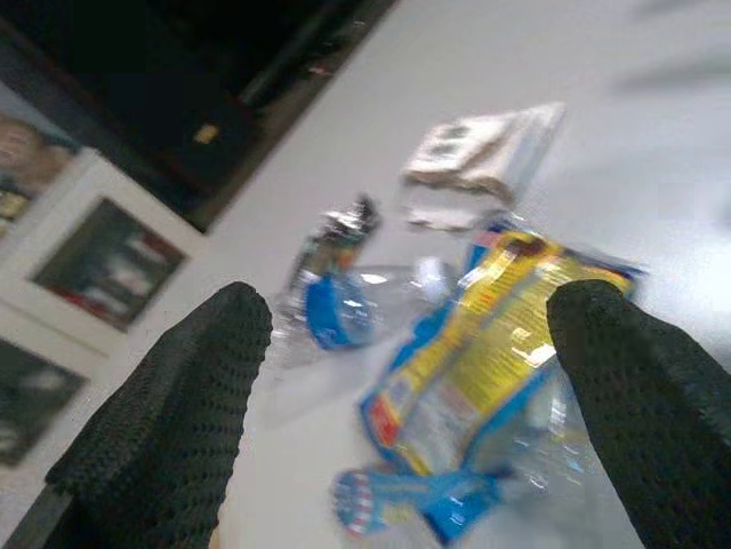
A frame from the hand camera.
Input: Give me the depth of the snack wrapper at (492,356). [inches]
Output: about 8.0 inches
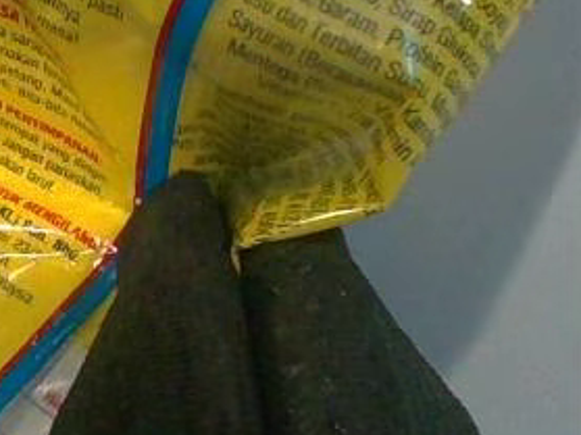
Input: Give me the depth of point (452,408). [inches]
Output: about 2.6 inches
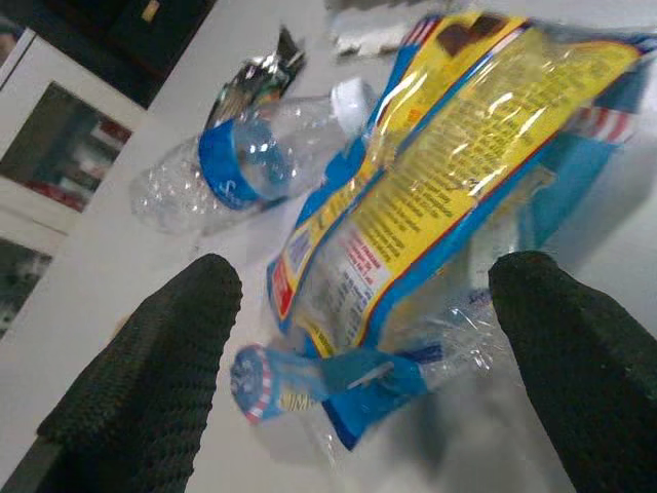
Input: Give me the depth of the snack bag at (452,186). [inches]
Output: about 4.5 inches
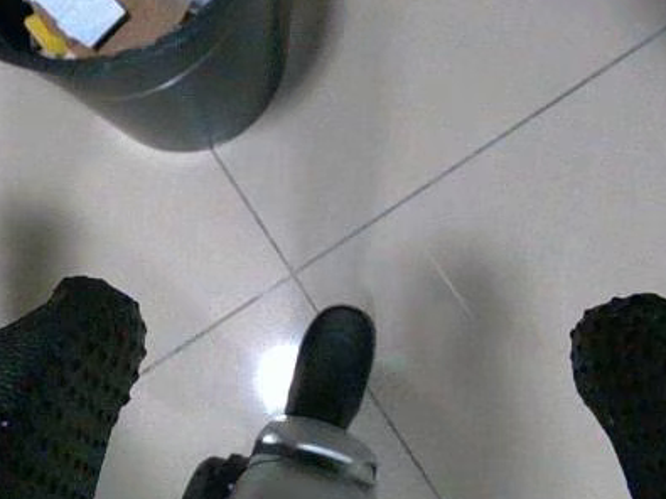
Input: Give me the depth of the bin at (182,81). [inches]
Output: about 19.7 inches
